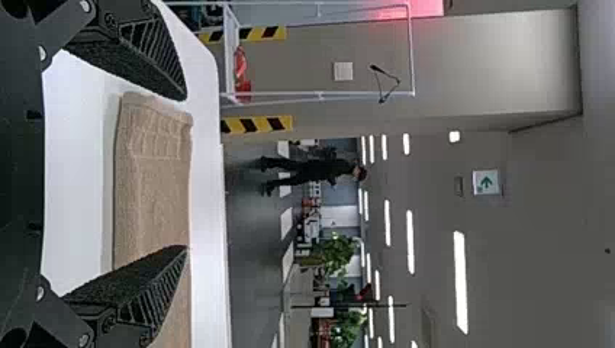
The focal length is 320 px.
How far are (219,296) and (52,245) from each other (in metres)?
0.388

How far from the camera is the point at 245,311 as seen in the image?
3654mm

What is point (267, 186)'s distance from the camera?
5.355 m

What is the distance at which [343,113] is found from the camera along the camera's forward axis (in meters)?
2.118

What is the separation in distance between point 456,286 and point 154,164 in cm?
456.2

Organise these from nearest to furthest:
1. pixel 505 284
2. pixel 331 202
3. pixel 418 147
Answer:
1. pixel 505 284
2. pixel 418 147
3. pixel 331 202

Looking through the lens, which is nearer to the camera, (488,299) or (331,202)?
(488,299)

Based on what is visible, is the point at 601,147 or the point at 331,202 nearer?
the point at 601,147

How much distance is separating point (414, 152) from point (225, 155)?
155.13 inches

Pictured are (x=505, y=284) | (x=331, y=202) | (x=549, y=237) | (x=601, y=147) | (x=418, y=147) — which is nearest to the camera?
(x=601, y=147)

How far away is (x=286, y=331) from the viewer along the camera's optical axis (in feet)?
20.233

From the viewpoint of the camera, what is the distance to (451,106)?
206.8 centimetres

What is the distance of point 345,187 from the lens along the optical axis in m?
8.867

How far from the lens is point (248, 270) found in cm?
389.4

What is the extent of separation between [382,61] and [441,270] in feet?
12.450

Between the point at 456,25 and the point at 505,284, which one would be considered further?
the point at 505,284

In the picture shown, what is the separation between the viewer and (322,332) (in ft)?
31.429

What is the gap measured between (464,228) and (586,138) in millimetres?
2097

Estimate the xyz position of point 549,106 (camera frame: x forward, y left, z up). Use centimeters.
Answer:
(202.8, -157.4, 43.2)

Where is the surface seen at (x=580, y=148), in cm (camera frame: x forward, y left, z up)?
(205.7, -180.8, 15.9)

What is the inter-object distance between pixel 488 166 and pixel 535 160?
744 mm

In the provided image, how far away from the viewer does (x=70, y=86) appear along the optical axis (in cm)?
27.9

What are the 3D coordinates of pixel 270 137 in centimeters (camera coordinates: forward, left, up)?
(247.1, 29.2, 28.0)
